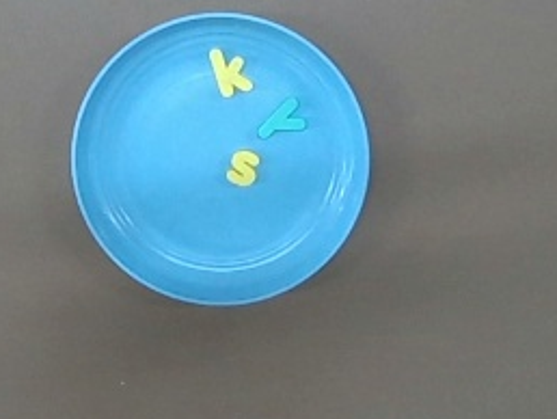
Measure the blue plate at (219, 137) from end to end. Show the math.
Actual span ≈ 19.6 cm
Edge pixels: (72, 159), (368, 159)
Apparent span = 368 − 72 = 296 px
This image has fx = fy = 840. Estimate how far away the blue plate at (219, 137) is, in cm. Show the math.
Distance from the camera = focal length × actual span ÷ apparent span = 840 × 19.6 ÷ 296 = 55.6 cm
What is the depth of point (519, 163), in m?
0.579
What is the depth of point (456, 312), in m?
0.596
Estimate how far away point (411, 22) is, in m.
0.563
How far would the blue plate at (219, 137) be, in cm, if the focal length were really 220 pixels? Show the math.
Distance from the camera = focal length × actual span ÷ apparent span = 220 × 19.6 ÷ 296 = 14.6 cm
